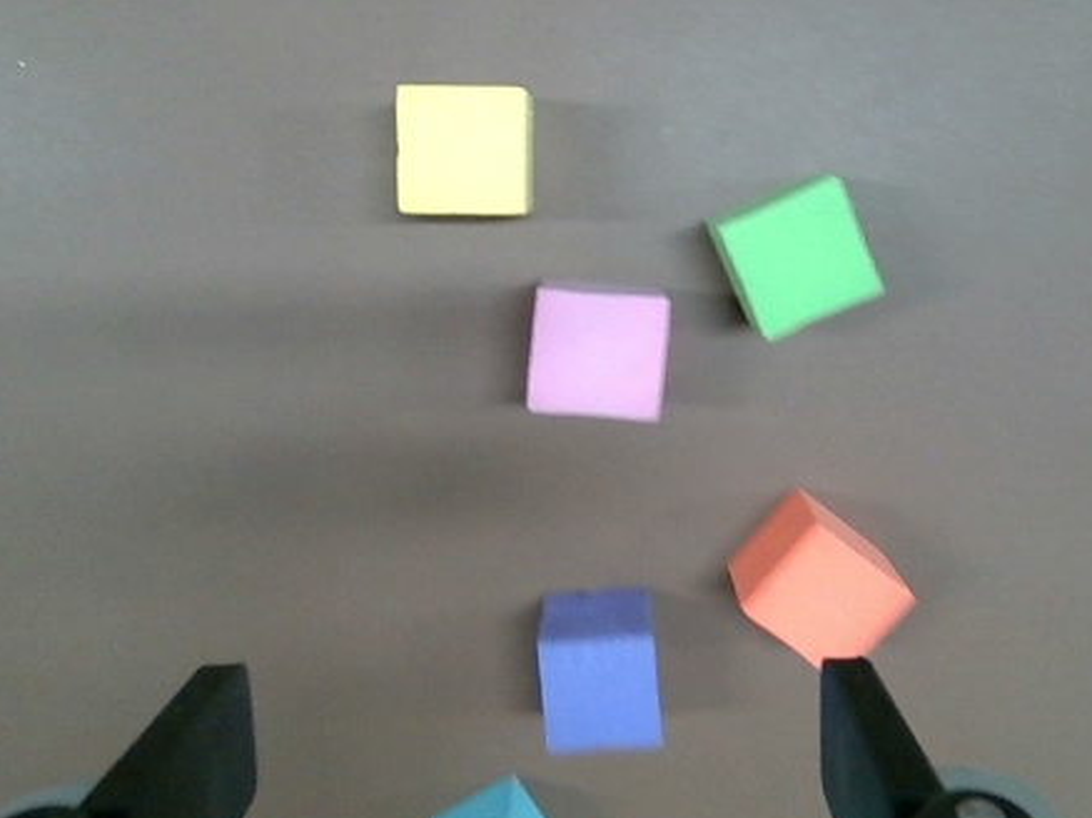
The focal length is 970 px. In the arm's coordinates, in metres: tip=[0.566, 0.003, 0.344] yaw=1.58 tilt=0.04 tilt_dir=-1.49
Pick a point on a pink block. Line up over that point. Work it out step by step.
Pink block: at (599, 342)
Where the gripper would land: (596, 373)
Error right in the picture ≈ 0.001 m
Error up in the picture ≈ 0.014 m
Picture right, in the arm's axes = (cos(yaw), sin(yaw)) = (cos(1.58), sin(1.58)) = (-0.009, 1.000)
Picture up, in the arm's axes = (-sin(yaw), cos(yaw)) = (-1.000, -0.009)
Move = error right × picture right + error up × picture up = 0.001 × (-0.009, 1.000) + 0.014 × (-1.000, -0.009) = (-0.014, 0.001) m
Goal = tip + move = (0.566, 0.003) + (-0.014, 0.001) = (0.552, 0.004) m
Length of the move = √((-0.014)² + 0.001²) = 0.014 m
Lined up already (within 0.02 m)? 0.014 < 0.02, so yes
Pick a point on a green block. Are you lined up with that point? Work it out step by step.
Green block: at (791, 253)
Where the gripper would land: (596, 373)
Error right in the picture ≈ 0.092 m
Error up in the picture ≈ 0.055 m
Picture right, in the arm's axes = (cos(yaw), sin(yaw)) = (cos(1.58), sin(1.58)) = (-0.009, 1.000)
Picture up, in the arm's axes = (-sin(yaw), cos(yaw)) = (-1.000, -0.009)
Move = error right × picture right + error up × picture up = 0.092 × (-0.009, 1.000) + 0.055 × (-1.000, -0.009) = (-0.056, 0.092) m
Goal = tip + move = (0.566, 0.003) + (-0.056, 0.092) = (0.510, 0.095) m
Length of the move = √((-0.056)² + 0.092²) = 0.108 m
Lined up (within 0.02 m)? 0.108 ≥ 0.02, so no
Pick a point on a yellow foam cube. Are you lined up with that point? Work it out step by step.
Yellow foam cube: at (464, 148)
Where the gripper would land: (596, 373)
Error right in the picture ≈ -0.058 m
Error up in the picture ≈ 0.105 m
Picture right, in the arm's axes = (cos(yaw), sin(yaw)) = (cos(1.58), sin(1.58)) = (-0.009, 1.000)
Picture up, in the arm's axes = (-sin(yaw), cos(yaw)) = (-1.000, -0.009)
Move = error right × picture right + error up × picture up = -0.058 × (-0.009, 1.000) + 0.105 × (-1.000, -0.009) = (-0.104, -0.059) m
Goal = tip + move = (0.566, 0.003) + (-0.104, -0.059) = (0.462, -0.056) m
Length of the move = √((-0.104)² + (-0.059)²) = 0.120 m
Lined up (within 0.02 m)? 0.120 ≥ 0.02, so no
